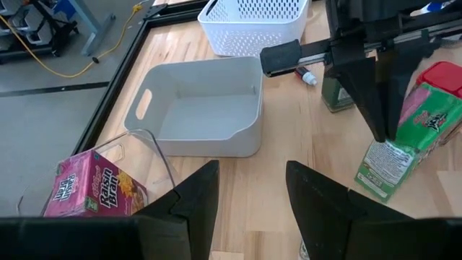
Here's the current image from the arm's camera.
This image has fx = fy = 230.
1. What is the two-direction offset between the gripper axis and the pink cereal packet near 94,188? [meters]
left: 0.152 meters / down: 0.081 meters
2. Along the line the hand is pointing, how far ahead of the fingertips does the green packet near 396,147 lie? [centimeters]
8.3 centimeters
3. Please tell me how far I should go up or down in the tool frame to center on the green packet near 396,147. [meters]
down: 0.024 meters
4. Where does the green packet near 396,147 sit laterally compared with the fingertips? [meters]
right: 0.127 meters
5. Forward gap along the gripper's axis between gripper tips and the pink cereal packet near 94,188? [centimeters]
10.7 centimeters
